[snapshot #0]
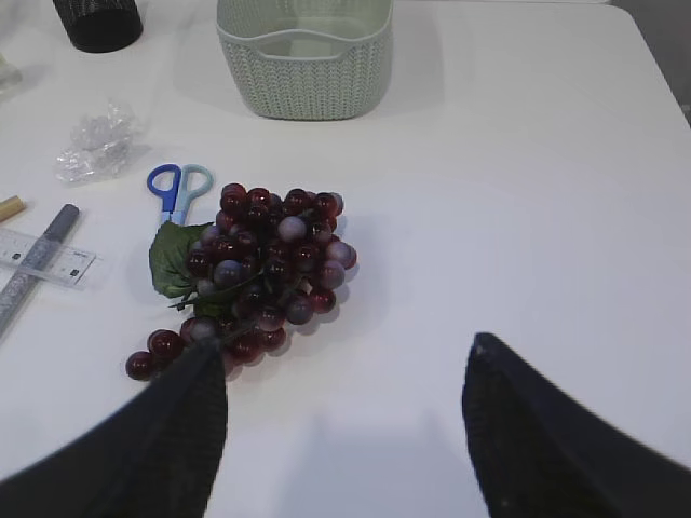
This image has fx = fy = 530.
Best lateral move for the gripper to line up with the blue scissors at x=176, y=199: left.
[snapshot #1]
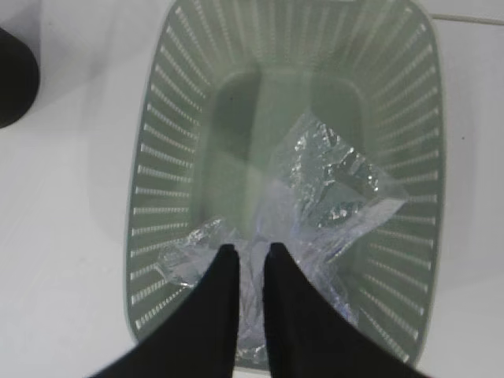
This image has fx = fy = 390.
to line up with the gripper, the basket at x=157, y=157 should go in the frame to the right.
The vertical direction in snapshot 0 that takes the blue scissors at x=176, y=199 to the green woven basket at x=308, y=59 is up.
